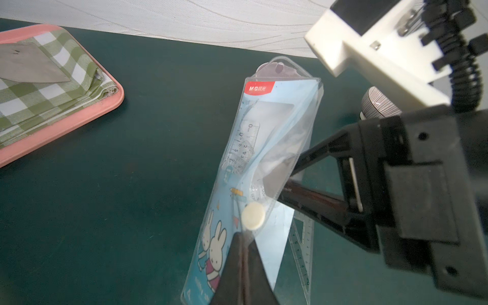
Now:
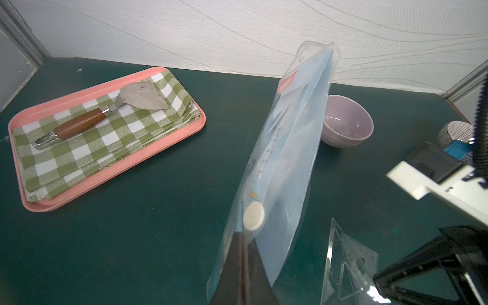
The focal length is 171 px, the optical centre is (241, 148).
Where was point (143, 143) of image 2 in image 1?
[27, 130]
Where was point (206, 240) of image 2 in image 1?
[130, 239]
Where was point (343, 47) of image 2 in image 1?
[281, 12]
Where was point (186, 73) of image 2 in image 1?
[95, 35]
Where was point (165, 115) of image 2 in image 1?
[62, 90]
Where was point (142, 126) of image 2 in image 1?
[23, 106]
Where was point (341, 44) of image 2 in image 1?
[278, 8]
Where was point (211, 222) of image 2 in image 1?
[137, 216]
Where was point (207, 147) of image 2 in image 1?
[128, 127]
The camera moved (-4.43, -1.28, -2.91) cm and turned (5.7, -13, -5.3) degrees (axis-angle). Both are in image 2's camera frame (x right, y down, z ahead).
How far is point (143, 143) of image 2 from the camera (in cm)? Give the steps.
Match in image 1: (27, 130)
Lens distortion: small
Without the rotation = (27, 130) rotated by (-5.7, 13, 5.3) degrees = (108, 135)
Disparity in x = 108 - 143 = -35 px
Pixels from centre = 108 - 241 = -133 px
Depth = (focal length · move right - pixels from centre · move ahead) / disparity = (171 · (-4.43) - (-133) · (-2.91)) / (-35) = (-757.53 - 387.03) / (-35) = -1144.56 / (-35) = 32.7 cm
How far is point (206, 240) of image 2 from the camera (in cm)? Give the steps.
Match in image 1: (130, 239)
Lens distortion: small, but non-square pixels can throw off triangulation
Depth ≈ 25.6 cm
